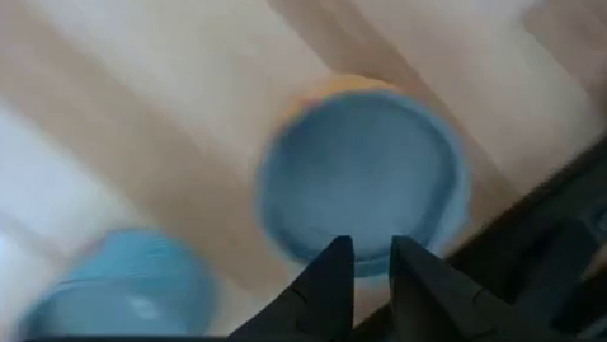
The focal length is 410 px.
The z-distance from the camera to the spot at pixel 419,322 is 76 mm.
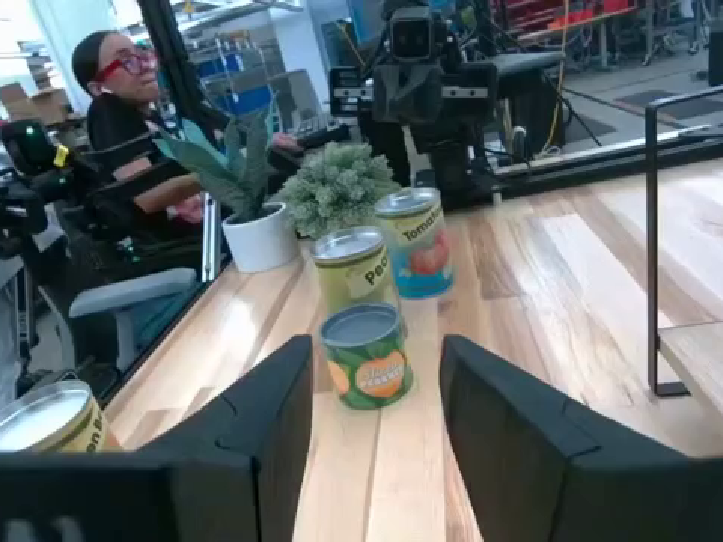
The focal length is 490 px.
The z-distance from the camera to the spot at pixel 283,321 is 533 mm.
